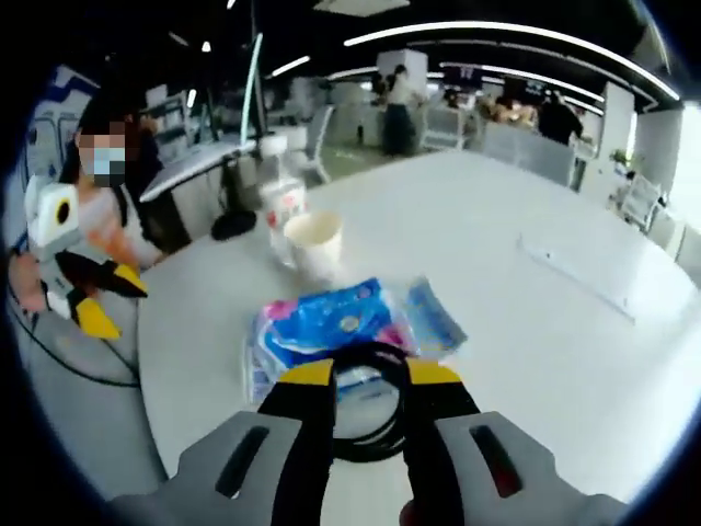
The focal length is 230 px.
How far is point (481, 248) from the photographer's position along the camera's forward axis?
32.9cm

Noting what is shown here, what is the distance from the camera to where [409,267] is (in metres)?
0.304

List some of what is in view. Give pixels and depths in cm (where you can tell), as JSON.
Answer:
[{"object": "white strip", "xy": [576, 281]}, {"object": "cable", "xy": [368, 410]}, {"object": "tissue pack", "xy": [323, 323], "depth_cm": 22.1}]

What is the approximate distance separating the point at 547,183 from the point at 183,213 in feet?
6.884

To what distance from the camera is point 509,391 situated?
158mm

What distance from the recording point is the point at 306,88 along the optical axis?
11.065 ft

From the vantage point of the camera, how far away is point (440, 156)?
768mm

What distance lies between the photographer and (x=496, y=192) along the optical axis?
0.505 meters

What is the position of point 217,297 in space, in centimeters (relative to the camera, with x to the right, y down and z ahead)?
(-19.7, 5.5, 27.4)

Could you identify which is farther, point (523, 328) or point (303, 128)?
point (303, 128)

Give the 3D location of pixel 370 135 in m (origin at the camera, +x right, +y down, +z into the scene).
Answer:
(0.176, -2.093, 3.598)

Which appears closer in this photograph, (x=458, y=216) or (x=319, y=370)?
(x=319, y=370)

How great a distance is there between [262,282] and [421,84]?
12.315 feet

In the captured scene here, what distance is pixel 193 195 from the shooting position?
1.286m

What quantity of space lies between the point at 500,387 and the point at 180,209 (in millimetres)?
1892

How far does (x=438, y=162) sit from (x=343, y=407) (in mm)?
744

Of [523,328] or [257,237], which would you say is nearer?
[523,328]

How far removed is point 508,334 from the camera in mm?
208
